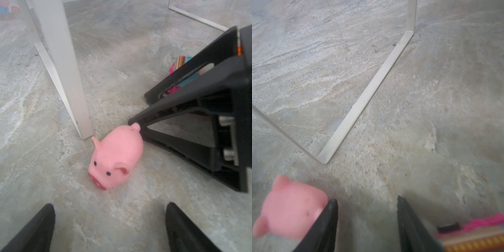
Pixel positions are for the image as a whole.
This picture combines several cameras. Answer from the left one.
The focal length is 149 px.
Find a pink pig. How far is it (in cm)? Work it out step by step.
Location: (115, 157)
Edges: (89, 168), (142, 146)
Size in pixels = √((142 - 89)² + (168 - 146)²) = 57 px
Physical size ≈ 4.1 cm
Depth = focal length · physical size / size in pixels = 149 · 4.1 / 57 = 10.7 cm
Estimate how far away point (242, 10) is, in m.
0.299
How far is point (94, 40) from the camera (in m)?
0.250
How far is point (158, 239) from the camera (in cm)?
9.2
